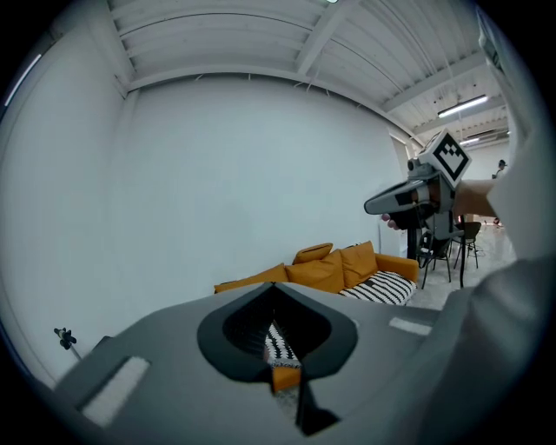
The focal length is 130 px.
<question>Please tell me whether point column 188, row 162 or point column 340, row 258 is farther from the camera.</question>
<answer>point column 340, row 258</answer>
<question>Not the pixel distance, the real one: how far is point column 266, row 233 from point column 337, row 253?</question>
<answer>659mm</answer>
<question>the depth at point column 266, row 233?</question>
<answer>1086mm</answer>
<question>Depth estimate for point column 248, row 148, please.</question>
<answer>1058mm</answer>
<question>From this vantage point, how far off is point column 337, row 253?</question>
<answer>1096mm</answer>
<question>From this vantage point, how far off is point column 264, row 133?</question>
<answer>1106mm</answer>
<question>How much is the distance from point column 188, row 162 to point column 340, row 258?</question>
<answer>1544mm</answer>
